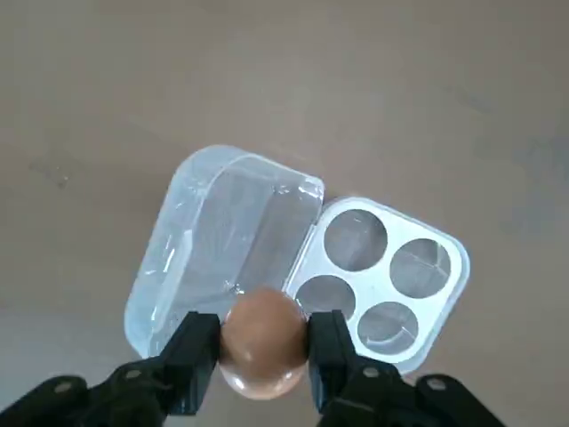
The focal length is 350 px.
quick q: the egg at (261,337) under 50 mm from the cam?
a: No
b: Yes
-> a: No
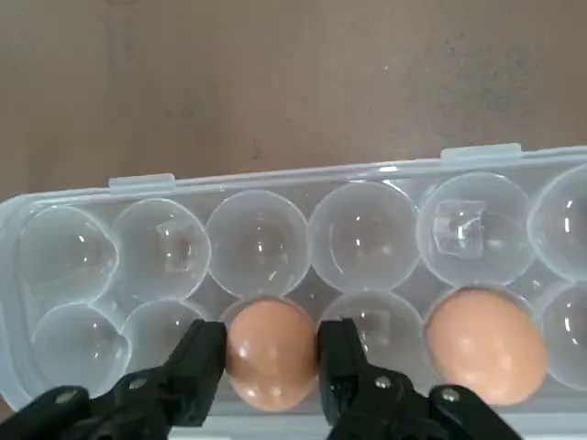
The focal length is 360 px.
quick q: the egg at (272,354) under 300 mm from the cam?
a: Yes
b: No
-> a: Yes
